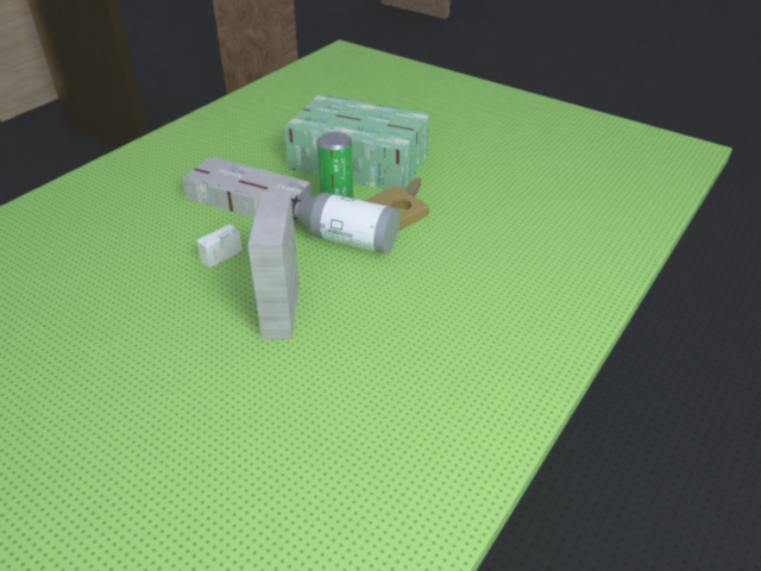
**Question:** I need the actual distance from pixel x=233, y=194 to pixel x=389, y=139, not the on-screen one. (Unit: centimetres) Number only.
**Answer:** 27

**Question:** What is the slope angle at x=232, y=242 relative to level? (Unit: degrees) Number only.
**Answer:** 89

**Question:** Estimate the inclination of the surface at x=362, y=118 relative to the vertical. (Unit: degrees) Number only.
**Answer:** 90

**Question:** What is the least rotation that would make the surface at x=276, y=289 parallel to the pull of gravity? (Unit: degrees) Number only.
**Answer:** 0

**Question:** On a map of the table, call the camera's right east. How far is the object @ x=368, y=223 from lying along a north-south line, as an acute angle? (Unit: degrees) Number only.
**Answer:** 69

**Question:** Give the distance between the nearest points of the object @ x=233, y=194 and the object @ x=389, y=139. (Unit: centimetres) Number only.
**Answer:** 8

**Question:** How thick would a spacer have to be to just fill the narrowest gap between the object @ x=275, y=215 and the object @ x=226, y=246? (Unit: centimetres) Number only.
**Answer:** 9

